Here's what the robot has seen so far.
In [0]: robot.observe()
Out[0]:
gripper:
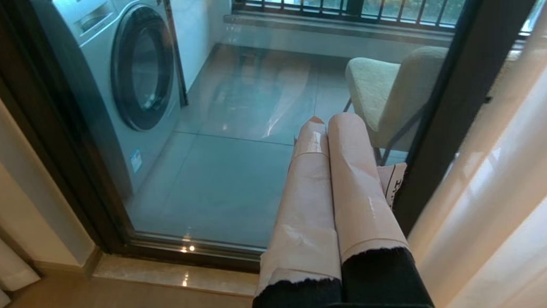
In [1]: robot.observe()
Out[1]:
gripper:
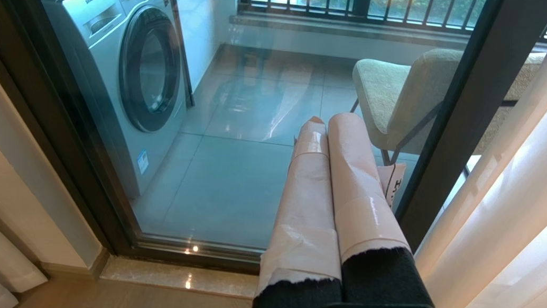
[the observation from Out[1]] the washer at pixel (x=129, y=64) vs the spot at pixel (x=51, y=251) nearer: The washer at pixel (x=129, y=64).
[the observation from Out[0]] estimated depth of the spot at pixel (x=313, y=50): 67.3 cm.
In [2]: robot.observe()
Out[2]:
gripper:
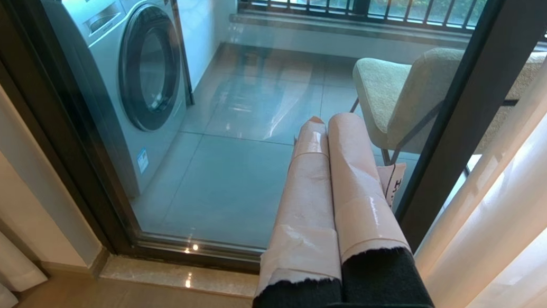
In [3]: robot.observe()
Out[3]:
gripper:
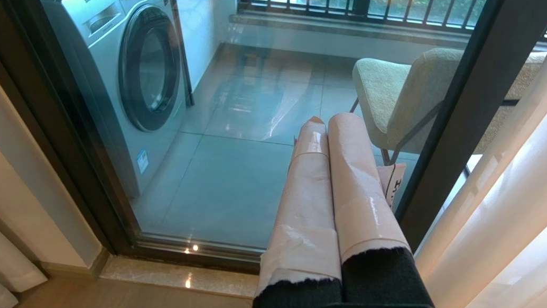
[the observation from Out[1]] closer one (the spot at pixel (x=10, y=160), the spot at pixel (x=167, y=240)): The spot at pixel (x=10, y=160).
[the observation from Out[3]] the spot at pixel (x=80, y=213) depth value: 109.7 cm.
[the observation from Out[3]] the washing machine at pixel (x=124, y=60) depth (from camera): 76.6 cm.
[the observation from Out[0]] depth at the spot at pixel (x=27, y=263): 120.1 cm.
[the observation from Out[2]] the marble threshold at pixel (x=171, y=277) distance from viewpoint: 125.6 cm.
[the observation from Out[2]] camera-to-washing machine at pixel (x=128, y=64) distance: 77.3 cm.
